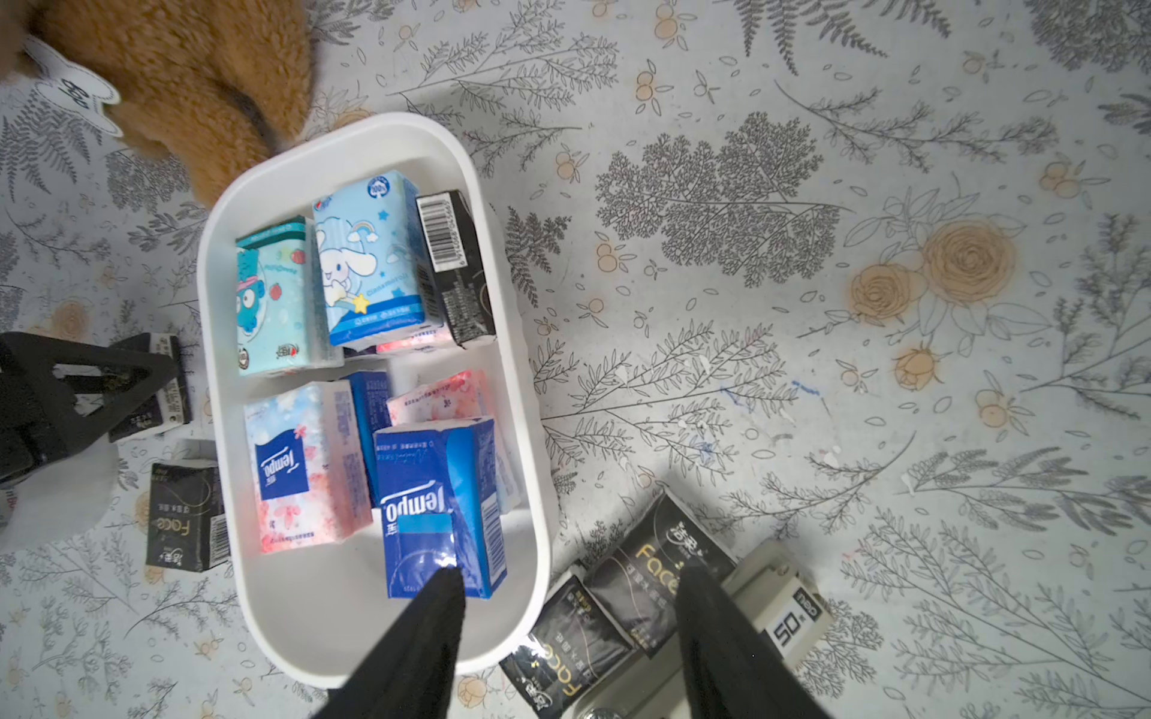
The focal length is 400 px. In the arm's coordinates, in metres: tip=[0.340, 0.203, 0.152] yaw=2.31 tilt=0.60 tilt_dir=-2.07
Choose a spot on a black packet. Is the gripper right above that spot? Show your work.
Black packet: pixel (633, 582)
Where the gripper would land: (624, 482)
Offset right in the picture: about 0.006 m
Offset up in the picture: about -0.041 m
Picture right, in the arm's axes = (cos(yaw), sin(yaw)) = (cos(2.31), sin(2.31)) = (-0.674, 0.739)
Picture up, in the arm's axes = (-sin(yaw), cos(yaw)) = (-0.739, -0.674)
Move = offset right * picture right + offset up * picture up = 0.006 * (-0.674, 0.739) + (-0.041) * (-0.739, -0.674) = (0.026, 0.032) m
Target = tip + move = (0.340, 0.203) + (0.026, 0.032) = (0.366, 0.235) m
Length of the move = sqrt(0.026^2 + 0.032^2) = 0.041 m
Lined up (within 0.02 m)? 0.041 >= 0.02, so no
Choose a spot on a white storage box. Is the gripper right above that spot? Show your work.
White storage box: pixel (318, 605)
Where the gripper would land: (624, 482)
Offset right in the picture: about -0.161 m
Offset up in the picture: about -0.061 m
Picture right, in the arm's axes = (cos(yaw), sin(yaw)) = (cos(2.31), sin(2.31)) = (-0.674, 0.739)
Picture up, in the arm's axes = (-sin(yaw), cos(yaw)) = (-0.739, -0.674)
Move = offset right * picture right + offset up * picture up = -0.161 * (-0.674, 0.739) + (-0.061) * (-0.739, -0.674) = (0.154, -0.078) m
Target = tip + move = (0.340, 0.203) + (0.154, -0.078) = (0.494, 0.125) m
Length of the move = sqrt(0.154^2 + (-0.078)^2) = 0.173 m
Lined up (within 0.02 m)? 0.173 >= 0.02, so no
